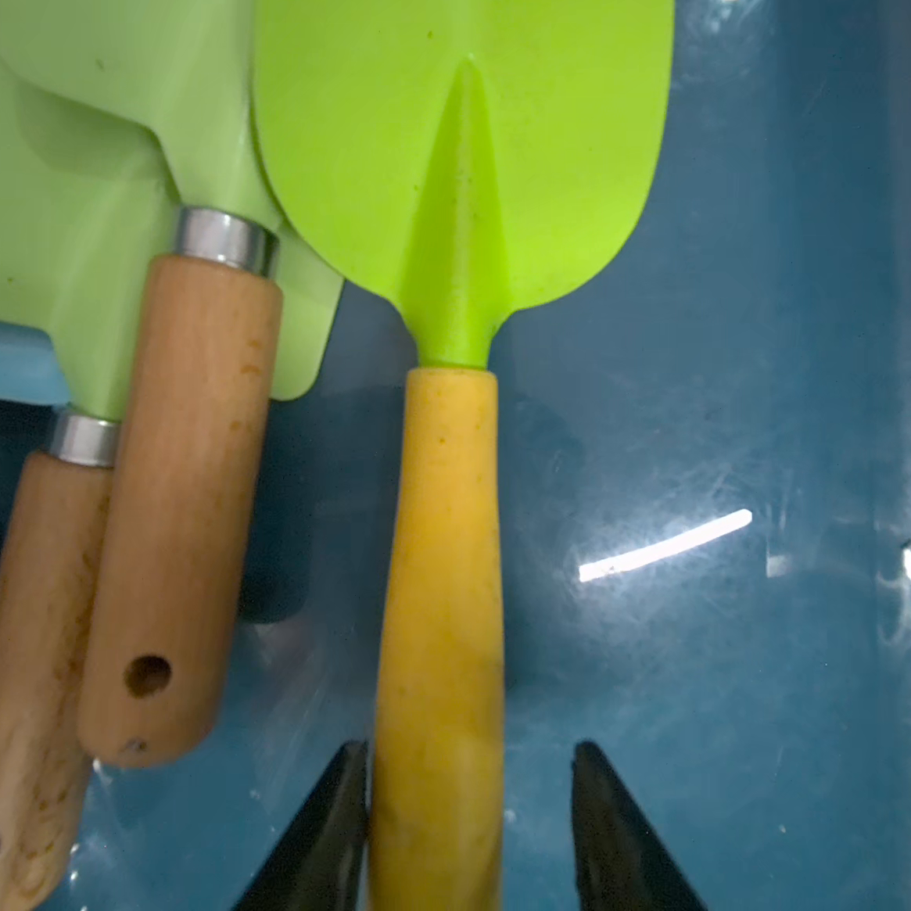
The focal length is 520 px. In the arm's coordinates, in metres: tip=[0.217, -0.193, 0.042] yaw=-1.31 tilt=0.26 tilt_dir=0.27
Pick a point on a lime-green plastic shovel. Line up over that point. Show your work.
Lime-green plastic shovel: at (462, 104)
Where the gripper would land: (479, 724)
Offset right in the image ≈ -0.003 m
Offset up in the image ≈ 0.099 m
Image right, in the arm's axes = (cos(yaw), sin(yaw)) = (cos(-1.31), sin(-1.31)) = (0.258, -0.966)
Image up, in the arm's axes = (-sin(yaw), cos(yaw)) = (0.966, 0.258)
Move = offset right × image right + offset up × image up = -0.003 × (0.258, -0.966) + 0.099 × (0.966, 0.258) = (0.095, 0.028) m
Goal = tip + move = (0.217, -0.193) + (0.095, 0.028) = (0.312, -0.165) m
Length of the move = √(0.095² + 0.028²) = 0.099 m
Lined up before the move (within 0.02 m)? 0.099 ≥ 0.02, so no
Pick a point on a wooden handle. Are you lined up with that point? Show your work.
Wooden handle: at (435, 782)
Where the gripper would land: (479, 724)
Offset right in the image ≈ -0.007 m
Offset up in the image ≈ 0.006 m (measured in the arm's xy plane; from this camera angle, the point appears below the landing spot)
Image right, in the arm's axes = (cos(yaw), sin(yaw)) = (cos(-1.31), sin(-1.31)) = (0.258, -0.966)
Image up, in the arm's axes = (-sin(yaw), cos(yaw)) = (0.966, 0.258)
Move = offset right × image right + offset up × image up = -0.007 × (0.258, -0.966) + 0.006 × (0.966, 0.258) = (0.004, 0.008) m
Goal = tip + move = (0.217, -0.193) + (0.004, 0.008) = (0.221, -0.185) m
Length of the move = √(0.004² + 0.008²) = 0.009 m
Lined up (within 0.02 m)? 0.009 < 0.02, so yes
